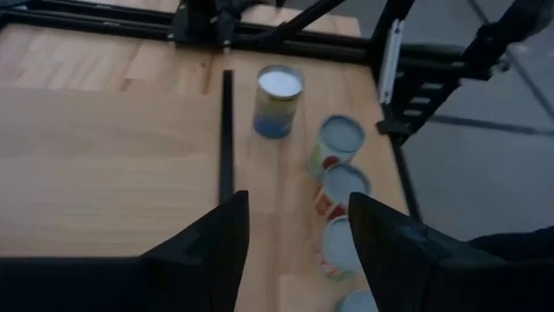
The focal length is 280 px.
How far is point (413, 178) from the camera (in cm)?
153.1
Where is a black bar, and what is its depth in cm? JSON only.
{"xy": [228, 150], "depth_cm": 22.3}
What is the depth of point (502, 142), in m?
1.799
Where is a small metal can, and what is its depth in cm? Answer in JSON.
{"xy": [344, 178], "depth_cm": 38.1}
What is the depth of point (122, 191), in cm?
22.6
